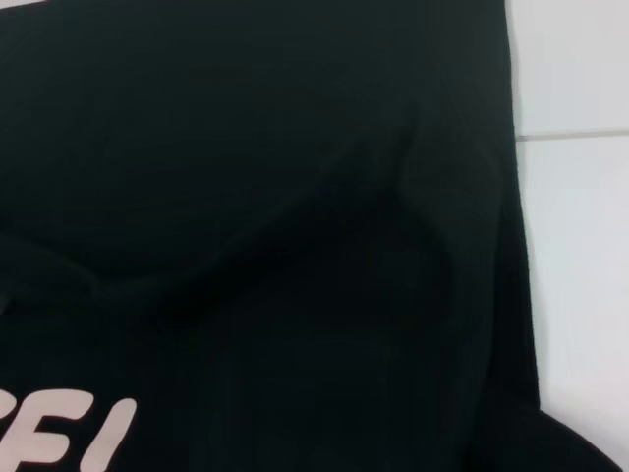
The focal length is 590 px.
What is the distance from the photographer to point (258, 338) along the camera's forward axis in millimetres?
257

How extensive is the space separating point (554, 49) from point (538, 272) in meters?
0.14

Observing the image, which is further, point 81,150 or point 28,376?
point 81,150

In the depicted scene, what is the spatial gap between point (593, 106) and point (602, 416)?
0.15m

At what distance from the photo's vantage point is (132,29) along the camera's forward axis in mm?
427

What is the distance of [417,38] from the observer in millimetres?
347

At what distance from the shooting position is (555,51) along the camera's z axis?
0.32 meters

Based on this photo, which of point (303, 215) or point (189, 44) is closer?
point (303, 215)

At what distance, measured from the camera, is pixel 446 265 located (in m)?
0.25

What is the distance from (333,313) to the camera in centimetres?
25.5

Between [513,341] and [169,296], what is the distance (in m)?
0.15

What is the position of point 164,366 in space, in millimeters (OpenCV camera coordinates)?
(-69, 57, 264)

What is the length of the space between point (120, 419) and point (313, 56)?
0.754 ft

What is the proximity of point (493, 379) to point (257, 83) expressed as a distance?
225 mm

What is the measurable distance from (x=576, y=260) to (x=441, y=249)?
0.180 ft

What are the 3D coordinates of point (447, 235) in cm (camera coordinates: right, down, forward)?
(5.4, -0.1, 25.3)

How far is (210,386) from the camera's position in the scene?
0.25 m

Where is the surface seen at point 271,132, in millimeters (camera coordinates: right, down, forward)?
(-27, -59, 334)

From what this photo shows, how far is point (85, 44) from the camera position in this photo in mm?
431

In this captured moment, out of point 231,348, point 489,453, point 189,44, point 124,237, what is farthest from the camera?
point 189,44

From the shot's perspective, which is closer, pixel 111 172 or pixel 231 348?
pixel 231 348

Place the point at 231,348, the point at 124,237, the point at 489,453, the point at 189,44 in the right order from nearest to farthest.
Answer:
the point at 489,453 < the point at 231,348 < the point at 124,237 < the point at 189,44

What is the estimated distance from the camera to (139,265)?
30.1cm
